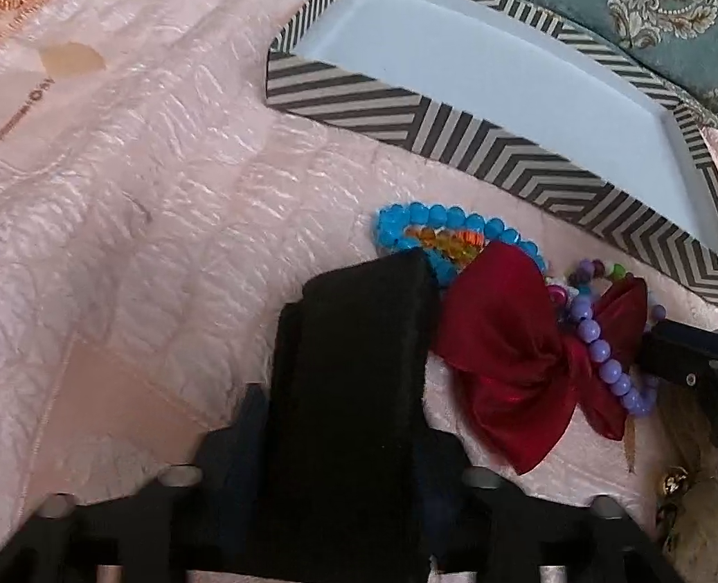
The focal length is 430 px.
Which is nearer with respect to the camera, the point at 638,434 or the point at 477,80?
the point at 638,434

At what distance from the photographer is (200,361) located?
13.4 cm

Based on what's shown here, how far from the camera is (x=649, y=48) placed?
1.126 feet

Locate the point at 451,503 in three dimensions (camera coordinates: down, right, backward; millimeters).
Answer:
(41, 18, -74)

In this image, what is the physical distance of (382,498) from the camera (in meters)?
0.091

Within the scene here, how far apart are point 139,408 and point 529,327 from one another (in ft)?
0.438

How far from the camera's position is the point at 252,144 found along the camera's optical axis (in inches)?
7.51

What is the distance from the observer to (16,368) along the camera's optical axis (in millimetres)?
108

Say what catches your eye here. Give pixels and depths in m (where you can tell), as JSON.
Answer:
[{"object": "red bow", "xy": [508, 357], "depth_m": 0.139}, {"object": "striped box", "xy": [473, 142], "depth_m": 0.193}, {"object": "blue bead bracelet", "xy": [404, 219]}, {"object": "purple bead bracelet", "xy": [612, 371]}, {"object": "peach cloth", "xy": [58, 226], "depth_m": 0.123}]

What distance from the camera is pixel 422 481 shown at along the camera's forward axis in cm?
8.1

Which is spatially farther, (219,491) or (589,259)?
(589,259)

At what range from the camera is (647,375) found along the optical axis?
0.548ft

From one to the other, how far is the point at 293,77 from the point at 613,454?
0.227m

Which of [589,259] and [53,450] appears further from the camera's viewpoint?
[589,259]

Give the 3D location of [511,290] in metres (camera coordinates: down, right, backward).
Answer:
(0.000, 0.052, -0.139)

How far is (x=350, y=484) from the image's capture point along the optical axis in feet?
0.302

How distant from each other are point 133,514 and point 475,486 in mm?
66

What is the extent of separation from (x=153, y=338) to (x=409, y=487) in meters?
0.097
